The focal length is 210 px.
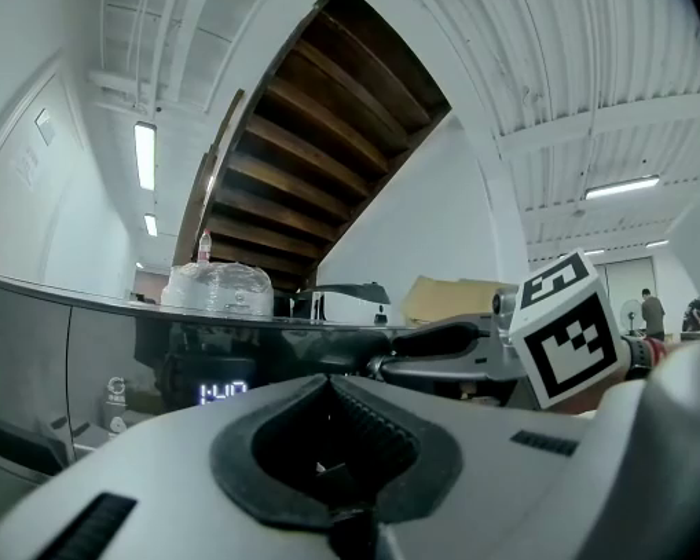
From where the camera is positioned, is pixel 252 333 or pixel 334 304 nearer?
pixel 252 333

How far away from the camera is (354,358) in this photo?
0.182m

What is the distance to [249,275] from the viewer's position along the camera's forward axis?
97.2 cm

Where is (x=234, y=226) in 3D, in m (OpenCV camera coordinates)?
(-0.959, -0.453, 1.537)

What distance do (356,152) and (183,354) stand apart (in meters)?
1.694

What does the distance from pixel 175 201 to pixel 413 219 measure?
3450mm

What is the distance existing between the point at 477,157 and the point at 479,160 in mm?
46

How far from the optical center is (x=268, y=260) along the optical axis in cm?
198.1

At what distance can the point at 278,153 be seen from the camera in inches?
48.62

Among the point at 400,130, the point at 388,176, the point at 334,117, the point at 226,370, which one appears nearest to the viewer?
the point at 226,370

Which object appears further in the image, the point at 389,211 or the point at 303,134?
the point at 389,211

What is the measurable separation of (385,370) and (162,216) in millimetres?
4541

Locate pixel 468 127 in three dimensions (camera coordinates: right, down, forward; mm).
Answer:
(997, -1226, 1367)

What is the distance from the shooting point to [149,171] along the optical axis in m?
1.479

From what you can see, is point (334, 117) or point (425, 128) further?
point (425, 128)

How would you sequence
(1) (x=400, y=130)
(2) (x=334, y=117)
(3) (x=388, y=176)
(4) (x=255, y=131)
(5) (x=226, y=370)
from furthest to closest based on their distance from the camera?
(3) (x=388, y=176) > (1) (x=400, y=130) > (2) (x=334, y=117) > (4) (x=255, y=131) > (5) (x=226, y=370)

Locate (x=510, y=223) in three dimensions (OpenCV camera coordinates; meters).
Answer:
(1.696, -0.574, 1.887)

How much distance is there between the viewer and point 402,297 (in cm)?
161.6

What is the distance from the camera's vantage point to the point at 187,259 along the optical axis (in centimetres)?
134.6

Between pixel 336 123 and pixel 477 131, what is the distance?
1.188 metres

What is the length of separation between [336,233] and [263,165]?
0.952 m

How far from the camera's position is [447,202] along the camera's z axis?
4.748 feet

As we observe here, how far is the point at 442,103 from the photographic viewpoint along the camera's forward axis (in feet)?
4.357
